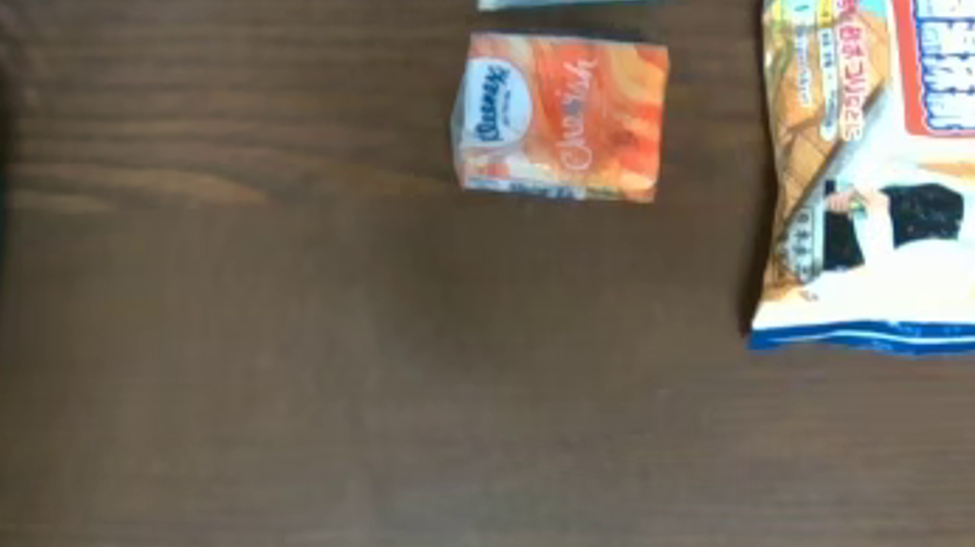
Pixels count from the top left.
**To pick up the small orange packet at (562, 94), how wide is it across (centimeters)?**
I'd estimate 7.3 cm.

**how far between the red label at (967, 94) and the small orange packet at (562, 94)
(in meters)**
~0.139 m

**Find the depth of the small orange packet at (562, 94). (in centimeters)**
Around 32.8 cm.

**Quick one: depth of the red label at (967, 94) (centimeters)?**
Approximately 31.1 cm.

